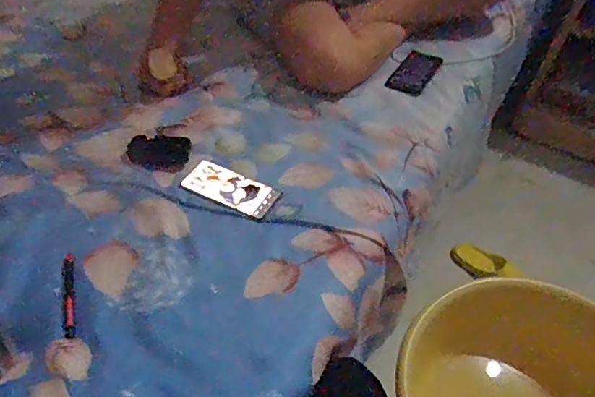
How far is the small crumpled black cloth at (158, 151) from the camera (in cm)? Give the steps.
Edge pixels: (126, 149), (189, 155)
True size parallel to the image plane ≈ 11.5 cm
Size in the image = √((189 − 126)² + (155 − 149)²) = 63 px
Focal length ≈ 480 px
Depth = focal length × true size / size in the image = 480 × 11.5 / 63 = 87.6 cm
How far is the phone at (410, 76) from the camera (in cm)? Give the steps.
Edge pixels: (384, 85), (443, 59)
True size parallel to the image plane ≈ 14.1 cm
Size in the image = √((443 − 384)² + (85 − 59)²) = 64 px
Depth = focal length × true size / size in the image = 480 × 14.1 / 64 = 105.8 cm
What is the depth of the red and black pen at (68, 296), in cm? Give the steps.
Edge pixels: (68, 254), (69, 338)
True size parallel to the image plane ≈ 11.8 cm
Size in the image = √((69 − 68)² + (338 − 254)²) = 84 px
Depth = focal length × true size / size in the image = 480 × 11.8 / 84 = 67.4 cm
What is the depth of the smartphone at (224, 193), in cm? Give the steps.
Edge pixels: (189, 172), (272, 207)
True size parallel to the image plane ≈ 15.1 cm
Size in the image = √((272 − 189)² + (207 − 172)²) = 90 px
Depth = focal length × true size / size in the image = 480 × 15.1 / 90 = 80.5 cm
